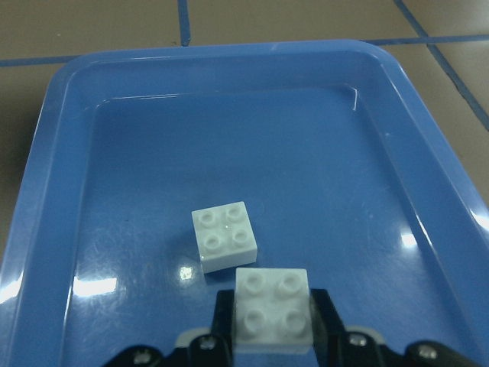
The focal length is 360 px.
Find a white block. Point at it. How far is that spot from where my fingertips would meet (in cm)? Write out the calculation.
Where the fingertips would meet: pixel (272, 311), depth ≈ 16.0 cm
White block: pixel (226, 244), depth ≈ 19.8 cm
Forward = object depth - fingertip depth = 19.8 - 16.0 = 3.8 cm
Right of the fingertips ≈ -2.3 cm
Down from the fingertips ≈ -2.4 cm
Total distance = sqrt(forward^2 + right^2 + down^2) = sqrt(3.8^2 + (-2.3)^2 + (-2.4)^2) = 5.0 cm
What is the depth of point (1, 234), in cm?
21.9
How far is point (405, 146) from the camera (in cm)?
25.2
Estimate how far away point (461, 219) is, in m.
0.204
